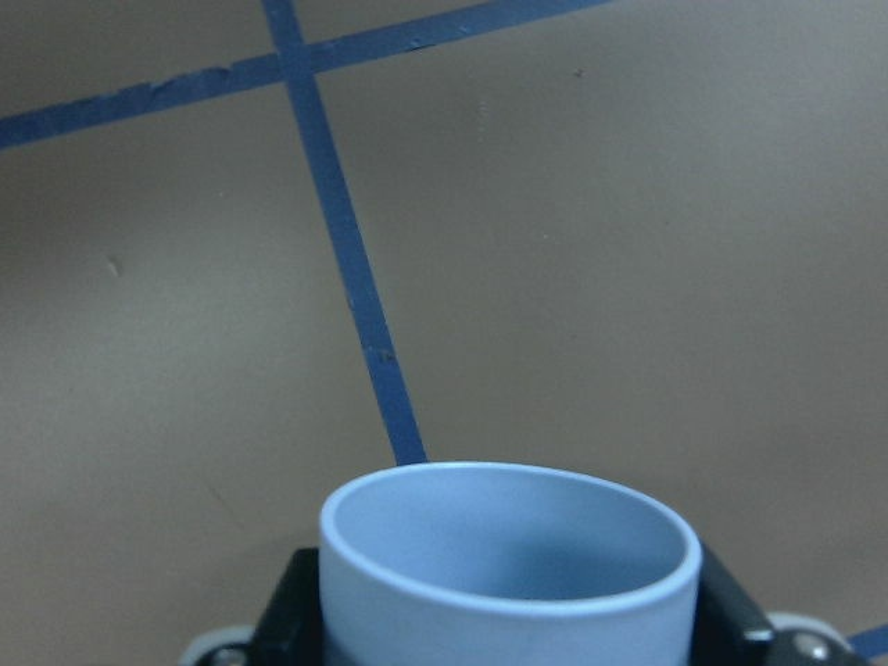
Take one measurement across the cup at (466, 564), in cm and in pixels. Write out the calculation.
Physical size ≈ 8.0 cm
Edge pixels: (321, 564), (699, 564)
Apparent size = 699 − 321 = 378 px
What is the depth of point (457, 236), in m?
0.22
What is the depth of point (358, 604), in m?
0.13
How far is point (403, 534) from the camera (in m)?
0.17
